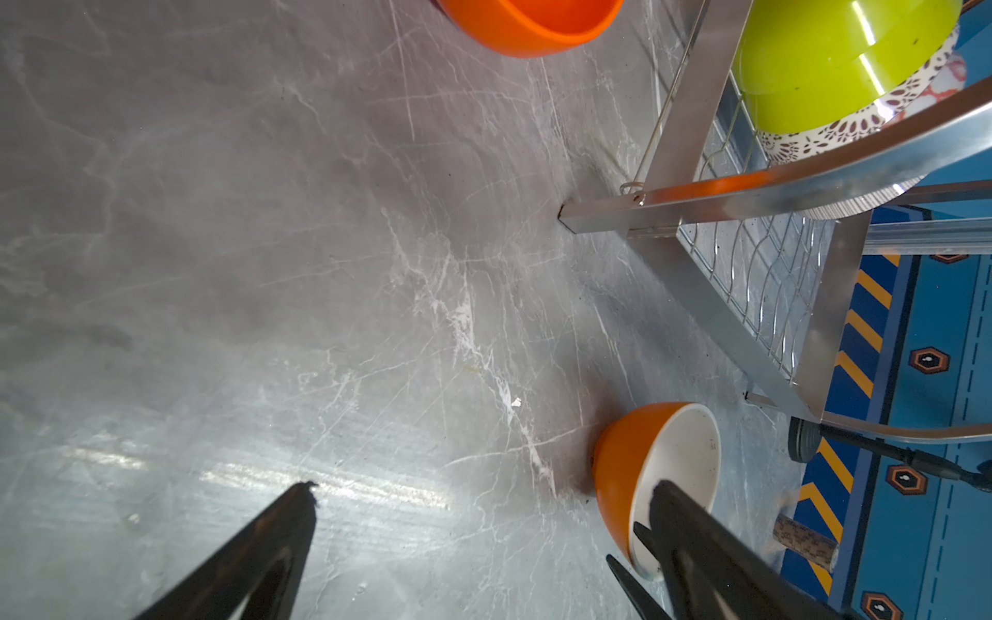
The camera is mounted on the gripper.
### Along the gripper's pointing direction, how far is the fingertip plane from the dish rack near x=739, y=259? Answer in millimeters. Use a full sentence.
In the gripper's forward direction, the gap from the tips to the dish rack near x=739, y=259 measures 304 millimeters.

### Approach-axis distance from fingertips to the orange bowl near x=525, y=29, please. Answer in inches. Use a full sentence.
The approach-axis offset between the TCP and the orange bowl near x=525, y=29 is 4 inches.

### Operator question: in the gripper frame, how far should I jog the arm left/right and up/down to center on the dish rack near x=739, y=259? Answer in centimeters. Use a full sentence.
The alignment correction needed for the dish rack near x=739, y=259 in the tool frame is 28 centimeters right and 5 centimeters down.

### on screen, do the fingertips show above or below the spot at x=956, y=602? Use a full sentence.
In the image, the fingertips are above the spot at x=956, y=602.

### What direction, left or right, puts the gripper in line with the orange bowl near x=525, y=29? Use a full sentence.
To grasp the orange bowl near x=525, y=29, the jaws have to slide right.

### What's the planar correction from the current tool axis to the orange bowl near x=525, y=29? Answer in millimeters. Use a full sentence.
The sideways and vertical offset from the gripper's axis to the orange bowl near x=525, y=29 is 15 millimeters right and 116 millimeters up.

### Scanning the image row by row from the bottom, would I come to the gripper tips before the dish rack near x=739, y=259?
Yes.

